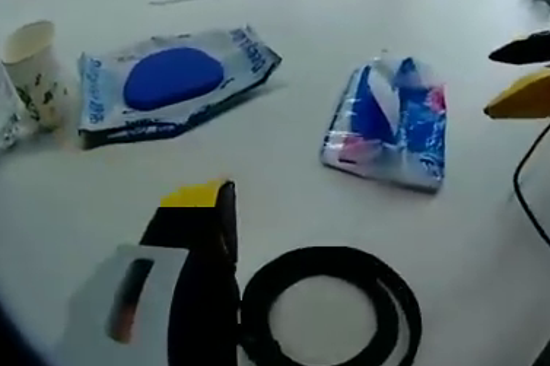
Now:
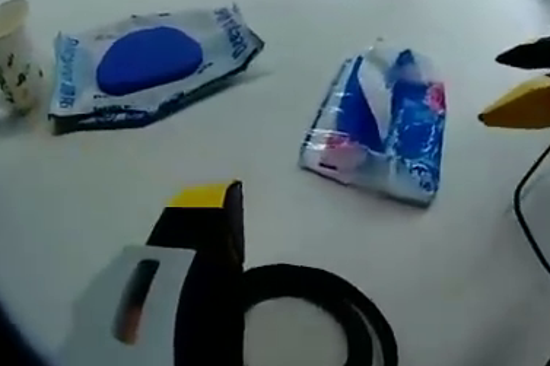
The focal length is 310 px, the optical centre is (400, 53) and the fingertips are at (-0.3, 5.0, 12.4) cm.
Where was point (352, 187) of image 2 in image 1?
[369, 179]
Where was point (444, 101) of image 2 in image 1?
[444, 102]
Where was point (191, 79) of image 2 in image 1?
[215, 93]
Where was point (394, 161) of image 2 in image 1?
[405, 152]
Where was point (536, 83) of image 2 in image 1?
[537, 75]
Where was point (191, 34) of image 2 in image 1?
[211, 53]
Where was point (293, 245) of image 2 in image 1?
[319, 232]
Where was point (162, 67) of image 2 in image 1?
[187, 83]
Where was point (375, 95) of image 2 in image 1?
[384, 98]
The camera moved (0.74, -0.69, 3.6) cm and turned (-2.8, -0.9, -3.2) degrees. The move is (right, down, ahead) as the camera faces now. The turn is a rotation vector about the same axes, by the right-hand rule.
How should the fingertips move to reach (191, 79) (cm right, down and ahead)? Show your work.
Same point in image 1: (215, 93)
Lens distortion: too large to triangulate
Depth by eye ≈ 21.9 cm
Right of the camera ≈ -17.7 cm
Down from the camera ≈ 2.2 cm
Offset = (right, down, depth) − fingertips = (-17.7, 2.2, 21.9) − (-0.3, 5.0, 12.4) = (-17.4, -2.8, 9.5) cm
Between the fingers? no
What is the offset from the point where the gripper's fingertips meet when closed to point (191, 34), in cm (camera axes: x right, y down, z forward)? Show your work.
Same point in image 1: (211, 53)
Lens distortion: too large to triangulate
Depth by eye ≈ 25.5 cm
Right of the camera ≈ -20.6 cm
Down from the camera ≈ -1.9 cm
Offset = (right, down, depth) − fingertips = (-20.6, -1.9, 25.5) − (-0.3, 5.0, 12.4) = (-20.3, -6.9, 13.1) cm
Between the fingers? no
